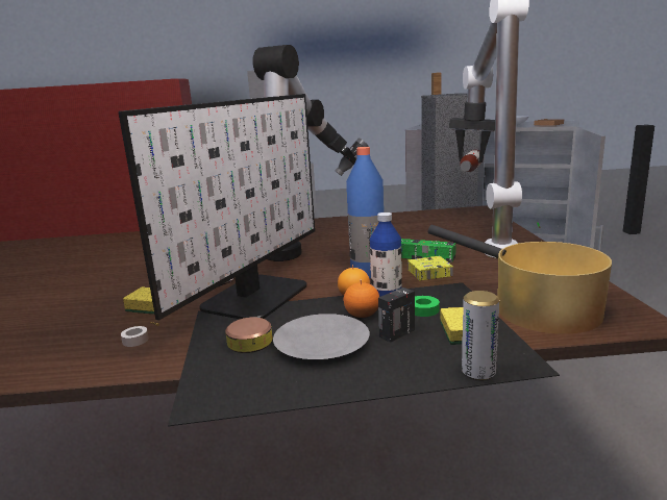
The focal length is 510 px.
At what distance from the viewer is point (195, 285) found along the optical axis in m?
0.98

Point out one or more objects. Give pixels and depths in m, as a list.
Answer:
- box (429, 268): 1.218 m
- can (248, 334): 0.923 m
- monitor (220, 199): 1.025 m
- bottle (470, 160): 1.547 m

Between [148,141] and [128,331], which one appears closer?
[148,141]

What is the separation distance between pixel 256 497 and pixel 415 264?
0.80m

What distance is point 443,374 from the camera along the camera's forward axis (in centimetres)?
82.9

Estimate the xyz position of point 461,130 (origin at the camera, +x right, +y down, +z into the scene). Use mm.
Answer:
(387, -361, 1555)

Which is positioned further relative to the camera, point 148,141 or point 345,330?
point 345,330

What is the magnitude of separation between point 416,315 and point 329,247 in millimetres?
521

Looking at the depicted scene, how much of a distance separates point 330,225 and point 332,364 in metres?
0.90

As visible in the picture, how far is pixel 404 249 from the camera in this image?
1.37 meters

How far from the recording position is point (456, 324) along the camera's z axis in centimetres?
92.7

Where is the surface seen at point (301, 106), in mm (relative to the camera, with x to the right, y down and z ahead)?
(-79, -356, 1272)

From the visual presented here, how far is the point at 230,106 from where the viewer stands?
1.03 metres

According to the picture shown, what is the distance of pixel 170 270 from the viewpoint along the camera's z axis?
91.9cm

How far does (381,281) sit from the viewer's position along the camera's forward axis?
112.8 cm

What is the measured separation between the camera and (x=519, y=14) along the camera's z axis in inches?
46.62

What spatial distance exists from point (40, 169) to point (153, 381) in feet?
5.54

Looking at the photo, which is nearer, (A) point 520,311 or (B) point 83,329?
(A) point 520,311
